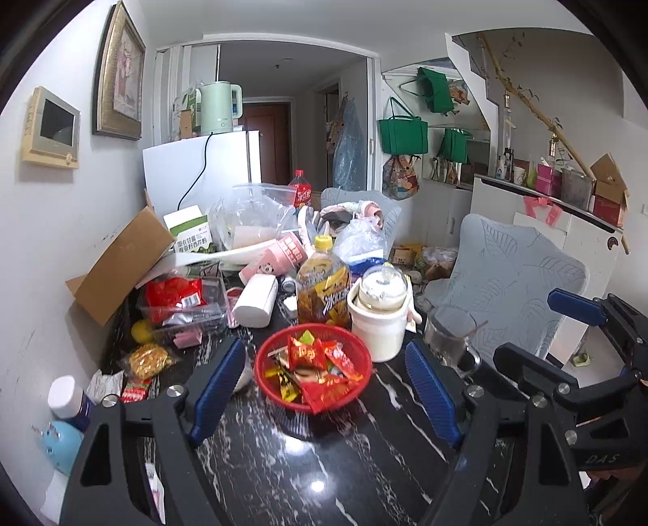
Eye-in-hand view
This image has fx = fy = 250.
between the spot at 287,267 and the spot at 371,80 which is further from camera spot at 371,80
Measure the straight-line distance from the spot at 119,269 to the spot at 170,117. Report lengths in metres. 1.39
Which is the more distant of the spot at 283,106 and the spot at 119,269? spot at 283,106
